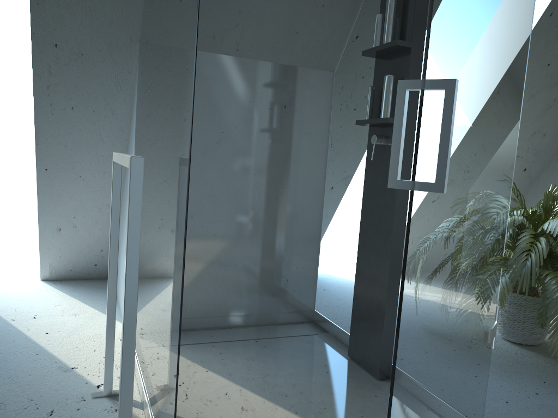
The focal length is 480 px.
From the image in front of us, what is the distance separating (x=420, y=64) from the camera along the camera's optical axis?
1901 mm

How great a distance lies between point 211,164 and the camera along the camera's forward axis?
238cm

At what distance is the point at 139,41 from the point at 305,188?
1083 mm

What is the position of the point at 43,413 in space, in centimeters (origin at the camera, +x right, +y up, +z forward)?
(-76, -67, 157)

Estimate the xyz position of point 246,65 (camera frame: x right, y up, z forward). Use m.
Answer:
(-0.16, 0.71, 2.39)

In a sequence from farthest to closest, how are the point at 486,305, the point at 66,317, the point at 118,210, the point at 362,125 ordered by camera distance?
the point at 66,317, the point at 362,125, the point at 118,210, the point at 486,305

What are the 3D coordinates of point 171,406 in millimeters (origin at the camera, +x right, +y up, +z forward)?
(-271, -498, 1215)

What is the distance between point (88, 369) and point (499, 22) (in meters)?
1.82

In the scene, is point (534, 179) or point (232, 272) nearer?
point (232, 272)

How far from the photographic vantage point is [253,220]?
98.4 inches

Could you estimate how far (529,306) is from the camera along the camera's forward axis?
2.50 m

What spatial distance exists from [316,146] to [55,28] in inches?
52.7

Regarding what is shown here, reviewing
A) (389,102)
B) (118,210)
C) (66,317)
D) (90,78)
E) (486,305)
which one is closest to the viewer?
(486,305)

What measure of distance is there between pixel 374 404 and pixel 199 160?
4.39 ft

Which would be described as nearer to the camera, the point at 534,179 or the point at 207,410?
the point at 207,410

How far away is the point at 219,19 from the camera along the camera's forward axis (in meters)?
2.21

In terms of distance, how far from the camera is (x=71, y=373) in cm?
186

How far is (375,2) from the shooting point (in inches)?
87.9

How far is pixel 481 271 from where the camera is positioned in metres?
1.19

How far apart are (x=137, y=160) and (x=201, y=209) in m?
1.32

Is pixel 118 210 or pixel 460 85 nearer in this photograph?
pixel 460 85

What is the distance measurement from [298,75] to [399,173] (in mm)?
1926

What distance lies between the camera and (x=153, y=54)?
173cm
